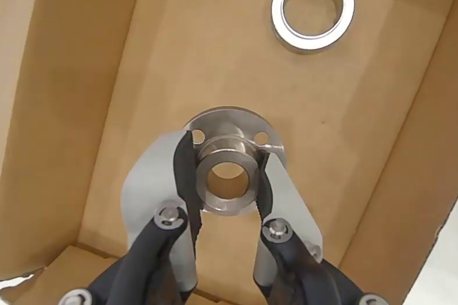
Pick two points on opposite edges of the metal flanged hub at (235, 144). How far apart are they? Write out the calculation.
Real size: about 5.0 cm
Edges: (228, 106), (248, 210)
Size in the image = sqrt((248 - 228)^2 + (210 - 106)^2) = 106 px
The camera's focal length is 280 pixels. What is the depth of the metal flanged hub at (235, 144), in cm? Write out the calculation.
Depth = focal length * real size / size in the image = 280 * 5.0 / 106 = 13.2 cm
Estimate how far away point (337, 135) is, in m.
0.187
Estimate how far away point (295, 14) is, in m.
0.179
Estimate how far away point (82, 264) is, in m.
0.210
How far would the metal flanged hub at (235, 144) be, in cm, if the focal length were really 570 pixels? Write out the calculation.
Depth = focal length * real size / size in the image = 570 * 5.0 / 106 = 26.9 cm
